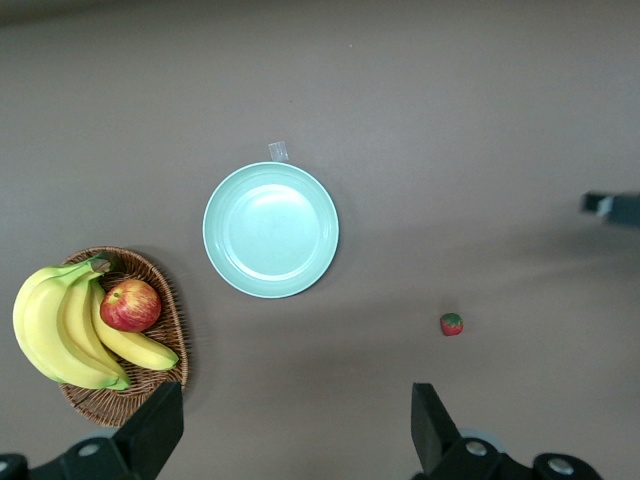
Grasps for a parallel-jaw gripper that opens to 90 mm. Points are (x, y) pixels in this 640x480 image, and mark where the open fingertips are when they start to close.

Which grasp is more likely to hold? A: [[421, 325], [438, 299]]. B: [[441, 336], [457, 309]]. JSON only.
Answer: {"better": "B", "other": "misses"}

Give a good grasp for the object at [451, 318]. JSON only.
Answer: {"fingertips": [[434, 321], [465, 327]]}

